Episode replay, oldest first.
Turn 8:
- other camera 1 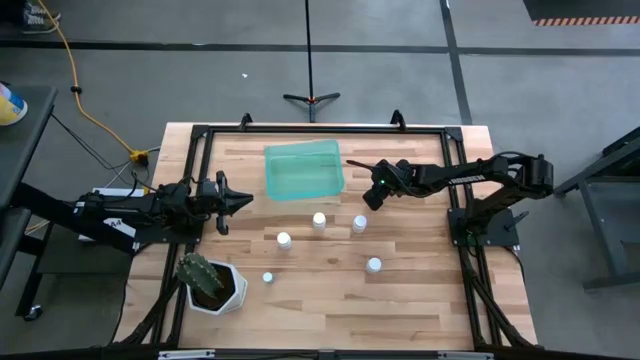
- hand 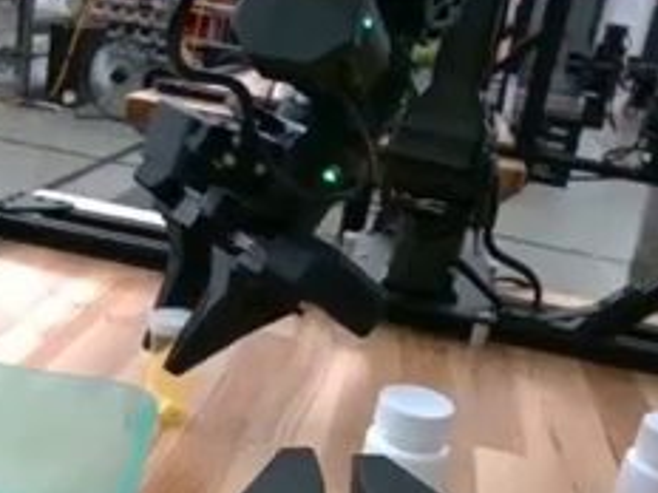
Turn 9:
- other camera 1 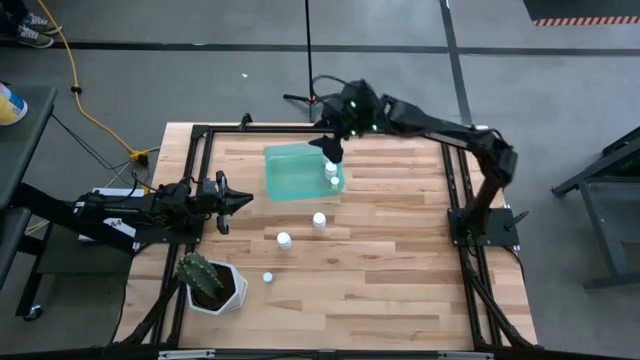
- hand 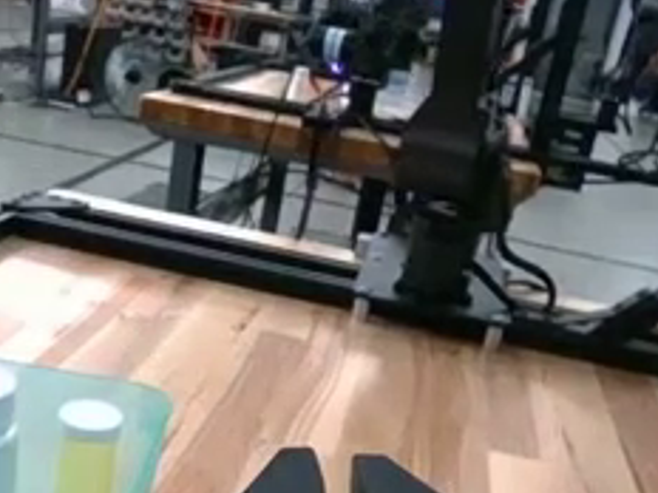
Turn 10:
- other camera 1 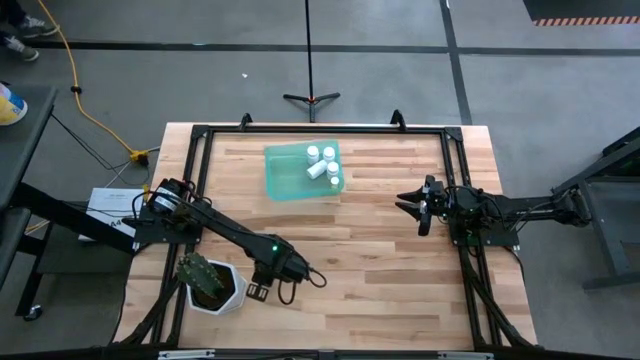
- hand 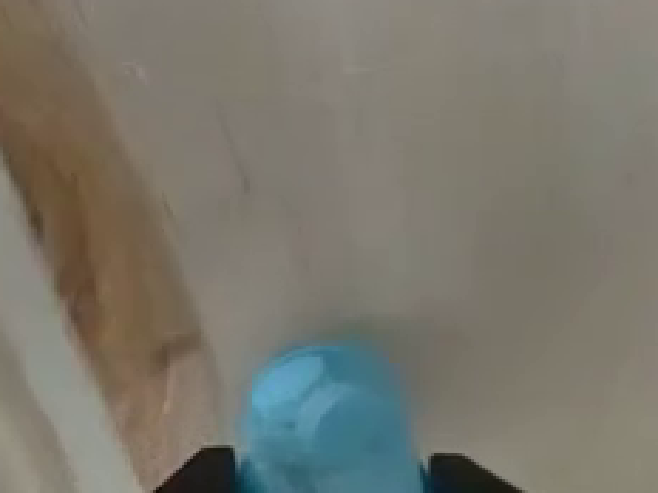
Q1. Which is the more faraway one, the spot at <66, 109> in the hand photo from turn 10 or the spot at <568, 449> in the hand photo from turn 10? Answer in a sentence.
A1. Of the spot at <66, 109> in the hand photo from turn 10 and the spot at <568, 449> in the hand photo from turn 10, the one sitting further away is the spot at <568, 449> in the hand photo from turn 10.

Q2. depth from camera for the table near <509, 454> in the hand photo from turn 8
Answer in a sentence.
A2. The table near <509, 454> in the hand photo from turn 8 sits 563 mm from the camera.

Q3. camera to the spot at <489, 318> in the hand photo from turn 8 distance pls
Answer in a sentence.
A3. The range from the camera to the spot at <489, 318> in the hand photo from turn 8 is 750 mm.

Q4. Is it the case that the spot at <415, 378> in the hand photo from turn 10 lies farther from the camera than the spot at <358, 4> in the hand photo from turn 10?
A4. yep

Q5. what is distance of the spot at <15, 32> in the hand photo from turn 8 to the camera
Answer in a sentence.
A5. Seen from the camera, the spot at <15, 32> in the hand photo from turn 8 lies at a depth of 5702 mm.

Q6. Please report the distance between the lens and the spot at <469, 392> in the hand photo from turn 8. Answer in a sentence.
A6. The depth at the spot at <469, 392> in the hand photo from turn 8 is 647 mm.

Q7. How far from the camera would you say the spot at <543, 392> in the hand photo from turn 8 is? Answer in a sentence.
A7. In camera coordinates, the spot at <543, 392> in the hand photo from turn 8 has a depth of 673 mm.

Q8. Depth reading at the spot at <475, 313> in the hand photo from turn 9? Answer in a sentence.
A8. From where the picture was taken, the spot at <475, 313> in the hand photo from turn 9 is about 752 mm away.

